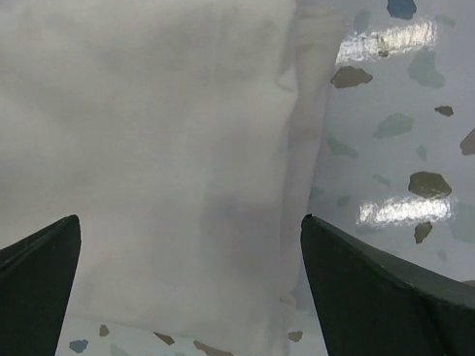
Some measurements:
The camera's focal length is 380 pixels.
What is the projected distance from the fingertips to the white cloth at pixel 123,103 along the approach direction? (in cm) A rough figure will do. 8 centimeters or so.
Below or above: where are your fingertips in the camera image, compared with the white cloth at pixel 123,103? The fingertips appear below the white cloth at pixel 123,103 in the camera image.
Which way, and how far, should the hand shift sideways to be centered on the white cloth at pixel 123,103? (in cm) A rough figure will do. Best guess: 4 centimeters left.
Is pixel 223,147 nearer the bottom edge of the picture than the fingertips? No.
